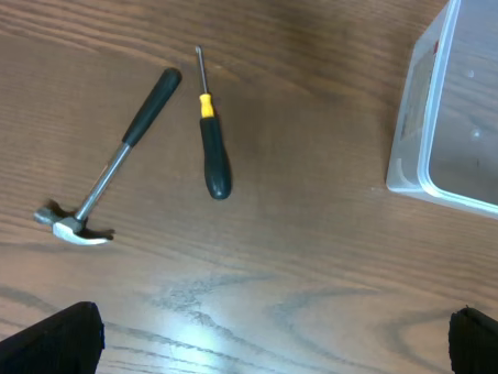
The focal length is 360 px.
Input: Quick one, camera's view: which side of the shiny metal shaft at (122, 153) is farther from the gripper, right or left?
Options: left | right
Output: left
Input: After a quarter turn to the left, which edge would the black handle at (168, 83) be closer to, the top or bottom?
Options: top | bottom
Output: bottom
